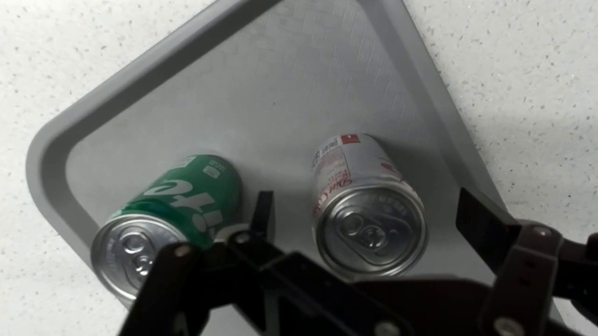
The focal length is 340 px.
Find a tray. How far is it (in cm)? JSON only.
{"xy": [244, 94], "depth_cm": 24.8}
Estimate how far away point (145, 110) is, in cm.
25.4
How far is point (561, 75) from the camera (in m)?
0.240
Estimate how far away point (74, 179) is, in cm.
27.1
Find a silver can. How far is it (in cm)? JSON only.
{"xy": [370, 229], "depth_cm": 16.2}
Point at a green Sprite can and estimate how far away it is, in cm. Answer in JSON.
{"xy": [185, 206], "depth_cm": 18.1}
